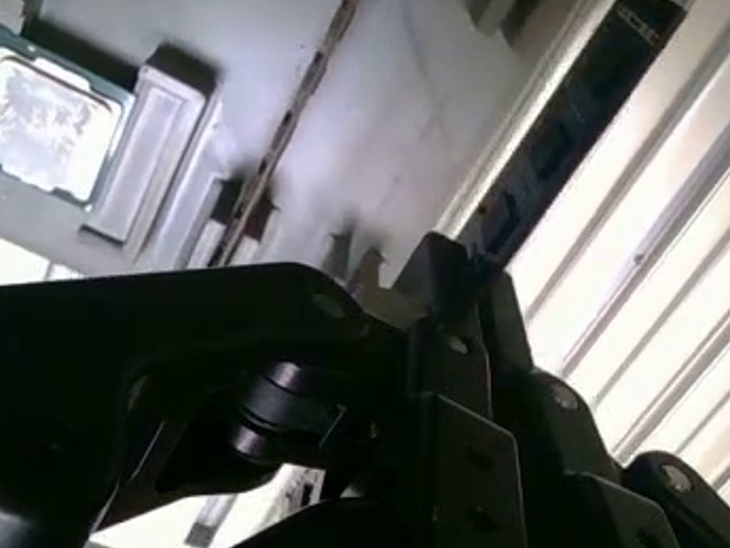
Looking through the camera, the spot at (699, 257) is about 25.5 centimeters away.
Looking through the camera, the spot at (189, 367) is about 9.4 centimeters away.
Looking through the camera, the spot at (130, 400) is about 8.6 centimeters away.
